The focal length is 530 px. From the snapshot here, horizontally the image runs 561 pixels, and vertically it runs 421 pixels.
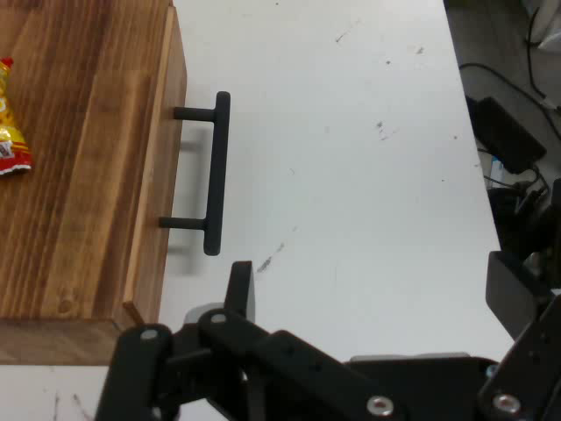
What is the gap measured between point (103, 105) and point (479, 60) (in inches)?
55.13

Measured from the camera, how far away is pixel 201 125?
60.1 cm

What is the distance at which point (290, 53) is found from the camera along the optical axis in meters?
0.659

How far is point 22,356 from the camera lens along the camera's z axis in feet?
1.434

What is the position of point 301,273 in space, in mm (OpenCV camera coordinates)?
(20, 62, 515)

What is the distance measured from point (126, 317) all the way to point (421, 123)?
39.6cm

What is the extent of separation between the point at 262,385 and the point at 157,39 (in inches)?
17.01

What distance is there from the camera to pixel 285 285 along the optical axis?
1.667 feet

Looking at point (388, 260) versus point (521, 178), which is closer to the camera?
point (388, 260)

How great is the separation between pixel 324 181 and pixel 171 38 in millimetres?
211

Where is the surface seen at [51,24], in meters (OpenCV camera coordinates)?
(-0.206, -0.166, 0.480)

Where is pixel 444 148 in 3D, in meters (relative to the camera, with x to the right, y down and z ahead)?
(0.182, -0.068, 0.593)

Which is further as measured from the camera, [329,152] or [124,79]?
[329,152]

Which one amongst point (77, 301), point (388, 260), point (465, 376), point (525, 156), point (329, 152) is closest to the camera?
point (465, 376)

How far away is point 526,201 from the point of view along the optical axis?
3.189ft

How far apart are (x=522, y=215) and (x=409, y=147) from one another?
0.489 m

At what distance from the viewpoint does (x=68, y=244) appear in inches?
14.91

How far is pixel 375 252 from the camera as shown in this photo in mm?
529

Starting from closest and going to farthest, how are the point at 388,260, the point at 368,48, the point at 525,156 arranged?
the point at 388,260, the point at 368,48, the point at 525,156

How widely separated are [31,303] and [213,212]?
6.49 inches

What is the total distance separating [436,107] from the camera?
0.623 metres

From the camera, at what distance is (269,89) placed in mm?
629

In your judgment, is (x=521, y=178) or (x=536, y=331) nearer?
(x=536, y=331)
